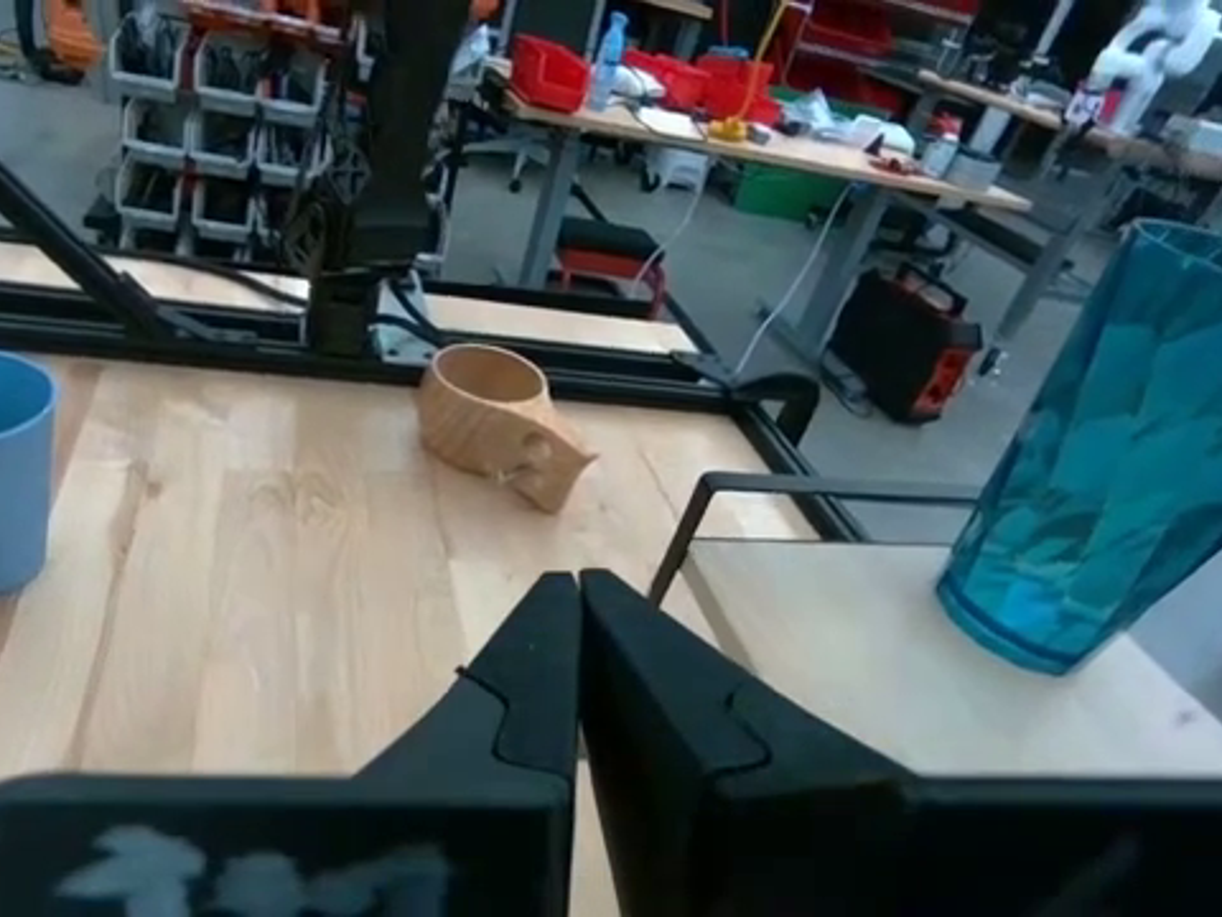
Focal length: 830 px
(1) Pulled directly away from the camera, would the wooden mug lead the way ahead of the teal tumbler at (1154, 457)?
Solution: yes
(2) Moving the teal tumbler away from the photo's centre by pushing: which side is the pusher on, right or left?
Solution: left
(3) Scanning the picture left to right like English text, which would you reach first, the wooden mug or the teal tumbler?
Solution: the wooden mug
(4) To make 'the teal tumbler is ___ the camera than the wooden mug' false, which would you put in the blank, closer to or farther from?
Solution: farther from
